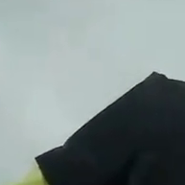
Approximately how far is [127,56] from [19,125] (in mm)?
158

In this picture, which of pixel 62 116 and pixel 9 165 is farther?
pixel 62 116

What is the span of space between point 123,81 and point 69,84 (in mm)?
59

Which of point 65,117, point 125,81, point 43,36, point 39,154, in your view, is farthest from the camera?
point 43,36

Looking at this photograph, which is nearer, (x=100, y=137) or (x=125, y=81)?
(x=100, y=137)

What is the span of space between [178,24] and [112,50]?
0.162 meters

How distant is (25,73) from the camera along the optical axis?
25.4 centimetres

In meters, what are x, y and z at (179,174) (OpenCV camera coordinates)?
(0.058, 0.056, 0.120)

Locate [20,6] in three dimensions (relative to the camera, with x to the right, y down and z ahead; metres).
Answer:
(-0.239, -0.273, 0.579)

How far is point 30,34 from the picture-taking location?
36.3 centimetres

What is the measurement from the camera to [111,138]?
0.151 m

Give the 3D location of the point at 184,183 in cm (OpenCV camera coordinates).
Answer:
(5.9, 6.1, 11.4)

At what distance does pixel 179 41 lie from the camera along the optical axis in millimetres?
284

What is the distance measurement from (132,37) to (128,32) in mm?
19

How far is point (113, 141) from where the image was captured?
0.149m

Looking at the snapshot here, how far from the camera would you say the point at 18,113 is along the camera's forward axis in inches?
7.76

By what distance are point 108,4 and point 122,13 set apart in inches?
3.15

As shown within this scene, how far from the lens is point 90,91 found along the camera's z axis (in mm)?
209

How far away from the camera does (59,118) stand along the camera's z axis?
0.607 feet

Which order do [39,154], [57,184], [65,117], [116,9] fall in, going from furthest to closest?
[116,9] > [65,117] > [39,154] > [57,184]

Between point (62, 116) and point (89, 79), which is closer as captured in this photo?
point (62, 116)

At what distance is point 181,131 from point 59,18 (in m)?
0.353

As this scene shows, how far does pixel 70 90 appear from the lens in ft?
0.705
